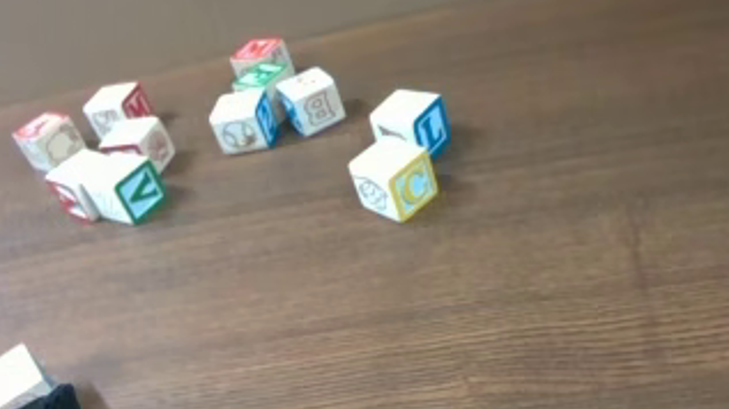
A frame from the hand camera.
is the point at <658, 228> more distant from the lens than the point at <28, 111>
True or false?
False
Taking 0.05 meters as the threshold, is the point at <72, 405> beyond it from the camera? True or false?
True
depth of the point at <24, 394>
Tell me briefly.
0.325 meters, roughly.
How much distance separates the camera from the point at <192, 5>? Answer in a sentence.
It's about 0.604 meters away.
Distance from camera to the point at <380, 407>: does it exceed 0.5 meters? True or false?
False
At what distance from the camera does the point at <300, 104> appear? Tell me briefly.
Approximately 0.466 meters.
